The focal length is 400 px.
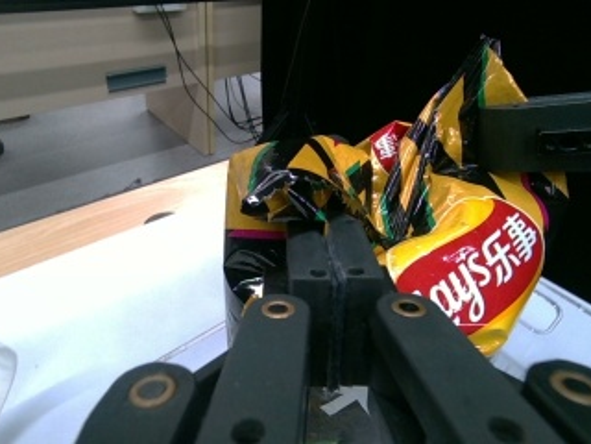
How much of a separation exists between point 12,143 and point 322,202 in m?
1.961

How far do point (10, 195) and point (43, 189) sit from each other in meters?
0.106

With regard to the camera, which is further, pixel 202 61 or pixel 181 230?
pixel 202 61

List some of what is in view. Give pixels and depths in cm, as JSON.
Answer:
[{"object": "chip bag", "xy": [442, 241], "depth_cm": 11.5}]

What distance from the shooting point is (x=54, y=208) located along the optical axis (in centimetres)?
134.1

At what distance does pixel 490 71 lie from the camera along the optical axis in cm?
14.6

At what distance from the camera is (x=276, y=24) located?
125.1cm

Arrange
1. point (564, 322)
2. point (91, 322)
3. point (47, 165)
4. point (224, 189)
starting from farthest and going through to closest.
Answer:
point (47, 165) → point (224, 189) → point (564, 322) → point (91, 322)

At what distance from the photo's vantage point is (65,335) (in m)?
0.298

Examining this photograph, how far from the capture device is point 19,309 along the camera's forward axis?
31.3cm

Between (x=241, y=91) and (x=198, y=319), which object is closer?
(x=198, y=319)

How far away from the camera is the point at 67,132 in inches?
69.05

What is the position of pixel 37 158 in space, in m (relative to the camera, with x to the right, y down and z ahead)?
(-1.038, -0.257, 1.562)

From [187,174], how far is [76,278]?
0.720 ft

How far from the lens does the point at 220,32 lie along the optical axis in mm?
1458

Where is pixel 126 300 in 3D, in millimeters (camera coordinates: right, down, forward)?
(-143, 66, 332)

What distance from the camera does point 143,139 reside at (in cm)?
176.5

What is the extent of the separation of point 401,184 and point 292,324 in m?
0.095
